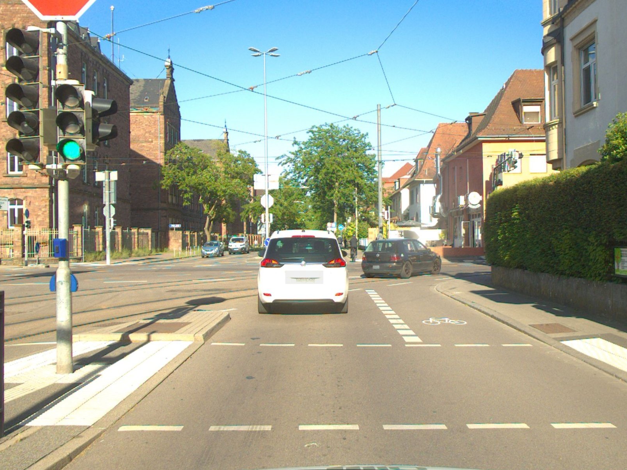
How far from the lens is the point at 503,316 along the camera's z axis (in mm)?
11452

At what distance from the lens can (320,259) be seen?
38.7 ft

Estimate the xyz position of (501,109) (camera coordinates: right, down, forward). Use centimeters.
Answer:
(1304, -827, 4321)

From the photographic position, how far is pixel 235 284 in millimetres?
20488

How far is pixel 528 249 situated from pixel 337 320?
541 centimetres

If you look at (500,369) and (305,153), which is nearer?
(500,369)

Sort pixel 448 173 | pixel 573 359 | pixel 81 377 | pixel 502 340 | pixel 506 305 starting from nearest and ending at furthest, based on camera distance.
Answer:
pixel 81 377, pixel 573 359, pixel 502 340, pixel 506 305, pixel 448 173

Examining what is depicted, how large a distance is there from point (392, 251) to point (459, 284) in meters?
3.79

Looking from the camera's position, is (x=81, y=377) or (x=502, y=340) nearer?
(x=81, y=377)

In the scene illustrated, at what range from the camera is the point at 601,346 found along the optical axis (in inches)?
327

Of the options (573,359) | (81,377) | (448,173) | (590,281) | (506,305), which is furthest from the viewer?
(448,173)

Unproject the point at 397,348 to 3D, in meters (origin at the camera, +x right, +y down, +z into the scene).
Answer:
(1.15, 1.49, 8.63)

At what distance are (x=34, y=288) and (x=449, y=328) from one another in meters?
14.5

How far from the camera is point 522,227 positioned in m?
14.7

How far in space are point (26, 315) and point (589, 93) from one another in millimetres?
16934

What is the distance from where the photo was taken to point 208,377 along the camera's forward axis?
7.05m

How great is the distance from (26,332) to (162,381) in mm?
5049

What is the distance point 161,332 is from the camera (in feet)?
30.7

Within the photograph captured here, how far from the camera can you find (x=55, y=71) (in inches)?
277

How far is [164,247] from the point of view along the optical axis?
261ft

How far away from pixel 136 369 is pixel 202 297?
9.15 meters

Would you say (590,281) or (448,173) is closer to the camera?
(590,281)

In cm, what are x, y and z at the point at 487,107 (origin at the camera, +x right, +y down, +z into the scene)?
(1369, -961, 4916)
